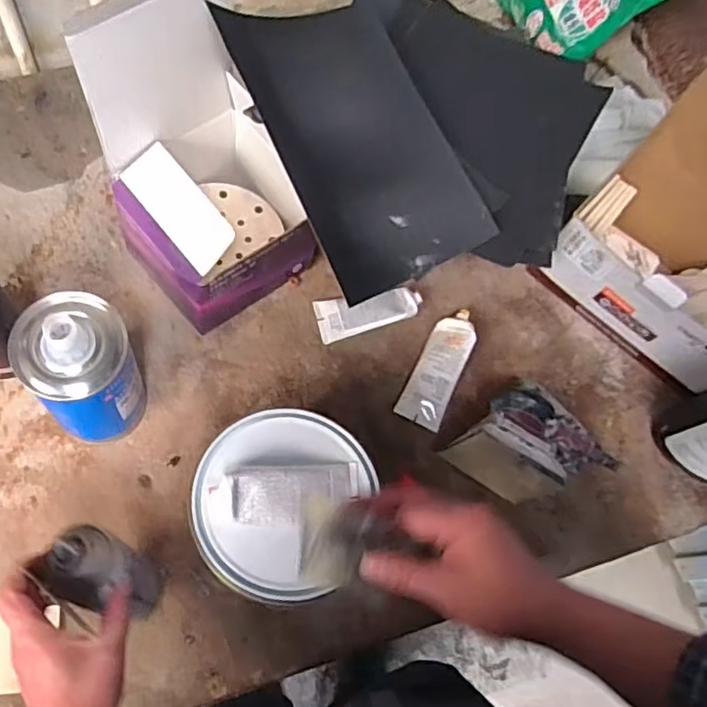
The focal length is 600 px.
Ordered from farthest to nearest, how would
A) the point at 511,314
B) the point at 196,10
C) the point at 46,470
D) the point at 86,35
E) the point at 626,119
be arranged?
the point at 626,119 > the point at 511,314 > the point at 46,470 > the point at 196,10 > the point at 86,35

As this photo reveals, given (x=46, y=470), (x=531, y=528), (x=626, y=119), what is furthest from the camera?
(x=626, y=119)

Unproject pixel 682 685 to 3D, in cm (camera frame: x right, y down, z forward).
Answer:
(16.5, 17.3, 32.7)

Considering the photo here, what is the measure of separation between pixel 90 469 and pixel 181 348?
16.3 centimetres

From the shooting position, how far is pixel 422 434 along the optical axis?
657mm

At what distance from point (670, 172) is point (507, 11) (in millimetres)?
344

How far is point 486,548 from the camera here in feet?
1.199

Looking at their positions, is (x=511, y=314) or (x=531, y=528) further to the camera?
(x=511, y=314)

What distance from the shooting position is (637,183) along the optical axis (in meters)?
0.738

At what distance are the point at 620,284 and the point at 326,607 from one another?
0.437 meters

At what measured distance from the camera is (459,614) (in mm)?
369

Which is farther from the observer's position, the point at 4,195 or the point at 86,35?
the point at 4,195

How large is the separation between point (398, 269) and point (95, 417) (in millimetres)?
324

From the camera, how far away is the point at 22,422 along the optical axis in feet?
1.896

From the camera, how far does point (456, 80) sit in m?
0.677

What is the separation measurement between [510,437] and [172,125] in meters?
0.445

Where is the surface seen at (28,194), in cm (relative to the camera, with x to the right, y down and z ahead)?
(-39.1, -18.9, 67.4)

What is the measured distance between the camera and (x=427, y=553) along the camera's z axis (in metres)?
0.375

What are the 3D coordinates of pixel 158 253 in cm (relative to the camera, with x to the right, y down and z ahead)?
(-19.7, -9.8, 57.9)

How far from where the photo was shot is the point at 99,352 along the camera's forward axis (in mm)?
484

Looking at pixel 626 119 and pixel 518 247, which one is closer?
pixel 518 247

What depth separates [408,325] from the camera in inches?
27.63

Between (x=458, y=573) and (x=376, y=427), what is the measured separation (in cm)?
29.1
